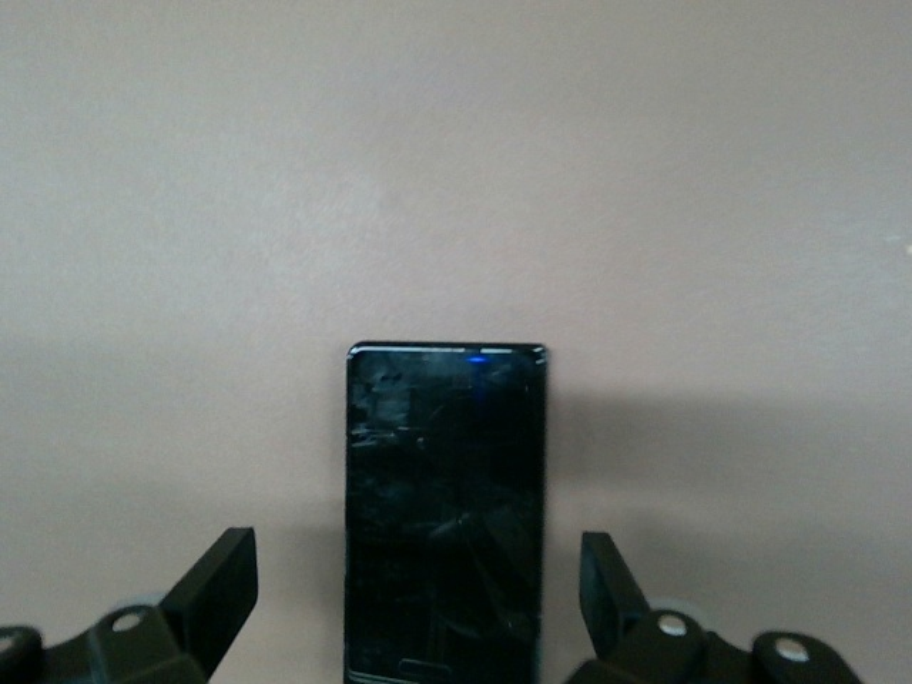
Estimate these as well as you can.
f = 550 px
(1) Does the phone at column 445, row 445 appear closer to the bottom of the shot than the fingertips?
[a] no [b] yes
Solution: [a]
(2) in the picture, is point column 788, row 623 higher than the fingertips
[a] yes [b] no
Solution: [b]
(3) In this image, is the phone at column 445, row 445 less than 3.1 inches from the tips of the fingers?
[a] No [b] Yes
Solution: [b]
